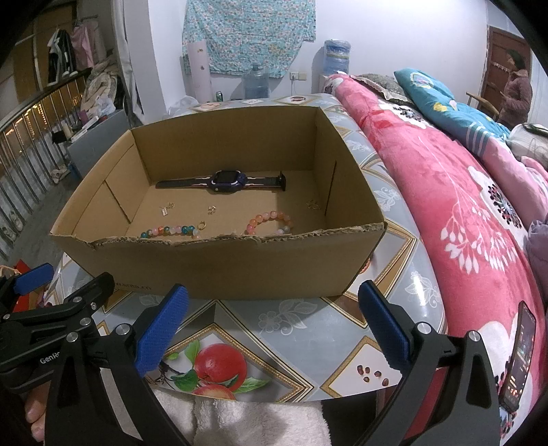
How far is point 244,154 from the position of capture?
31.3 cm

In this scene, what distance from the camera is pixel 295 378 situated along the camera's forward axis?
15.5 centimetres

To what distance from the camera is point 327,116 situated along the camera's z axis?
223 millimetres

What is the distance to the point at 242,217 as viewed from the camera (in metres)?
0.276

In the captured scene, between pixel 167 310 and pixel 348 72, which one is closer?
pixel 167 310

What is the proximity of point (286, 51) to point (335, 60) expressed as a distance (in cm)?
50.1

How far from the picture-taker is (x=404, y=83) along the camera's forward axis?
565mm

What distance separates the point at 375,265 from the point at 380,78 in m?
0.835

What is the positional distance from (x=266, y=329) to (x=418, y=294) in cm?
16.6

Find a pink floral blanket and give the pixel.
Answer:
[462,213]

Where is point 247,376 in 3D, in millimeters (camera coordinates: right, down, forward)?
(-22, 137, 158)

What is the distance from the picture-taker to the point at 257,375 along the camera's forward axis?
158 mm

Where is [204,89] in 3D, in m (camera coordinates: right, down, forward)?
(-0.681, -1.410, 1.752)

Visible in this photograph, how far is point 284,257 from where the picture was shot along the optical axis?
0.135 metres

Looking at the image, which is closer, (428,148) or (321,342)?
(321,342)

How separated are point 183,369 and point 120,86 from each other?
2.310 metres

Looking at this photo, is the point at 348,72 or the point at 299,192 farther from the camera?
the point at 348,72

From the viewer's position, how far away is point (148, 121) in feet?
5.422
